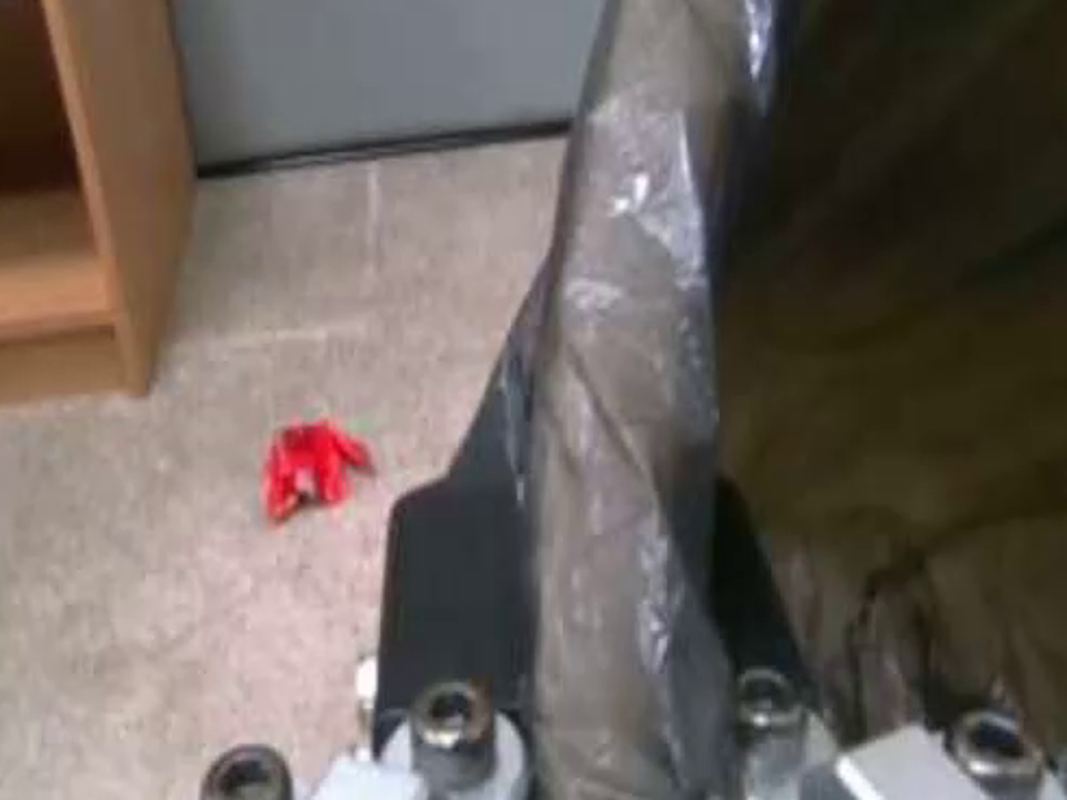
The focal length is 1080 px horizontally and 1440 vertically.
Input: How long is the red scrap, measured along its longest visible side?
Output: 83 millimetres
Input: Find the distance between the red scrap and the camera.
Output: 845 millimetres
